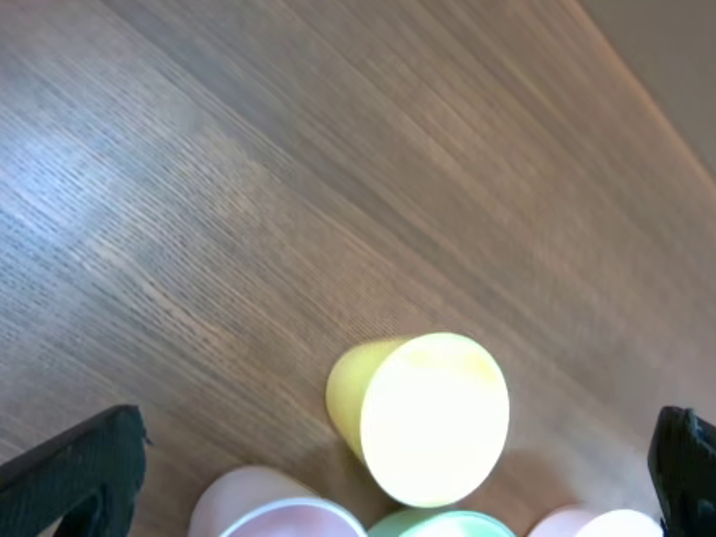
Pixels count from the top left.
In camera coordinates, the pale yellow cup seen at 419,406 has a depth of 24 cm.
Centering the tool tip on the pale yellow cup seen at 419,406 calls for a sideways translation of 1 cm to the right.
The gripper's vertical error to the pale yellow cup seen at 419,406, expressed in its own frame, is 10 cm down.
